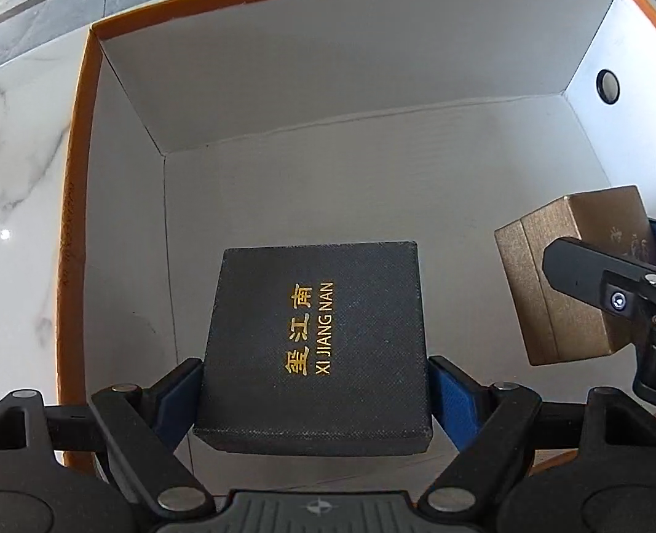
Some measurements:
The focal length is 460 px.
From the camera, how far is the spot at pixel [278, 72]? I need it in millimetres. ~231 millimetres
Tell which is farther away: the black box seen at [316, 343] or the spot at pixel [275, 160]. The spot at pixel [275, 160]
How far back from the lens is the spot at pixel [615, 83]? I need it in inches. ~9.1 inches
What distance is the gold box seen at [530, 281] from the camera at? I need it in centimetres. ~16.3 centimetres
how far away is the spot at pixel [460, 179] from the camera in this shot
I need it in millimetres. ~261 millimetres
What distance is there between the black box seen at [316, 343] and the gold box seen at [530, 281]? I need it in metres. ~0.087 metres
